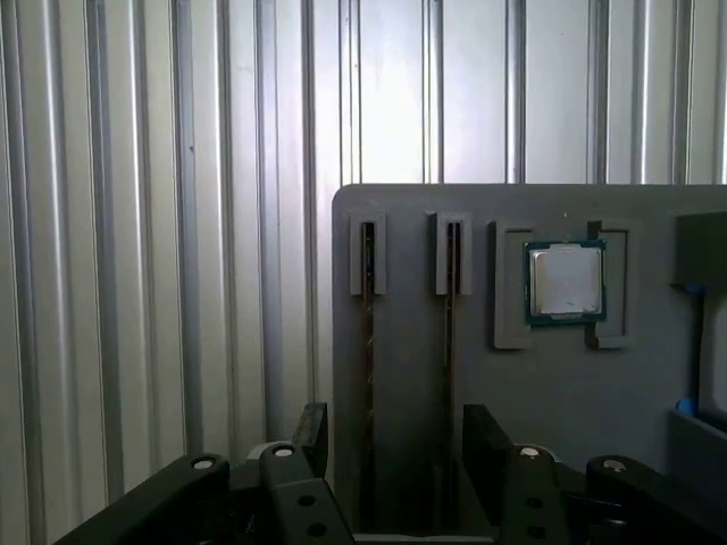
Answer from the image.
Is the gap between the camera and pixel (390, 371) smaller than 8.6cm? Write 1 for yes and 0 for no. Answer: 0
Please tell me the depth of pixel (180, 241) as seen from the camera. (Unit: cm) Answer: Roughly 21.5cm.
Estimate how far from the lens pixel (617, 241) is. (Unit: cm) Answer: It's roughly 19.9cm from the lens.
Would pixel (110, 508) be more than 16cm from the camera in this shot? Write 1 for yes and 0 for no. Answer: 0
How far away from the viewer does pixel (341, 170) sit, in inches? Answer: The camera is 8.4in from pixel (341, 170).
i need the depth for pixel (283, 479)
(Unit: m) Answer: It's 0.092m away.
